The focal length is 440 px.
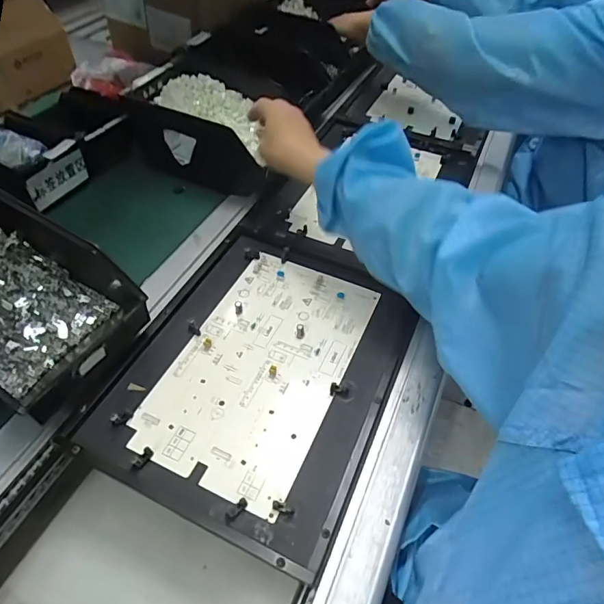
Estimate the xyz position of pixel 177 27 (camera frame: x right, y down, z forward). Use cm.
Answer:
(-21.3, -47.1, 75.8)

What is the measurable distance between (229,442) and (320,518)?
0.357 ft

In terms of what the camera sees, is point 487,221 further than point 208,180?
No

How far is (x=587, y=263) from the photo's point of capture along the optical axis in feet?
0.746

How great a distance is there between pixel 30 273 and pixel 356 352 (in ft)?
1.216

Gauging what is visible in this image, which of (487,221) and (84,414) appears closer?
(487,221)

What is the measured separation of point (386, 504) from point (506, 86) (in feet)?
1.901

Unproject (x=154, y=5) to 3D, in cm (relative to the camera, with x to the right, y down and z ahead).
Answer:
(-24.8, -50.0, 74.6)

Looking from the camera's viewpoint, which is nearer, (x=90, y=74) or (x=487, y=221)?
(x=487, y=221)

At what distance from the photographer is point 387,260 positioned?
17.51 inches

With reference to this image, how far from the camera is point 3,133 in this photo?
1.908 feet

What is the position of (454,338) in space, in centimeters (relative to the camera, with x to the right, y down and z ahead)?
(12.5, 3.0, 36.1)

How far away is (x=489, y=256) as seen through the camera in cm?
34.1

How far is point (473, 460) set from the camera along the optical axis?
1142mm

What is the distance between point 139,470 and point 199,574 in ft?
0.447

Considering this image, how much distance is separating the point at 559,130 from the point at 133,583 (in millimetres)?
801

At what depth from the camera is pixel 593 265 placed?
22.4 centimetres

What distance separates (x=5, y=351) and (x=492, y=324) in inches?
17.83

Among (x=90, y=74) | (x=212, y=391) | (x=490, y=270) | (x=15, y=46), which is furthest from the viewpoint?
(x=15, y=46)

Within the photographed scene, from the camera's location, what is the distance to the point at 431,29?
65.8 centimetres

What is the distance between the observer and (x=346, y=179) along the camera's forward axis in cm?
45.5

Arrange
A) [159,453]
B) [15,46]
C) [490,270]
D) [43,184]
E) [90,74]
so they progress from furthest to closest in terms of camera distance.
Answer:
[15,46], [90,74], [43,184], [159,453], [490,270]

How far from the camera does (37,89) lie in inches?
62.64
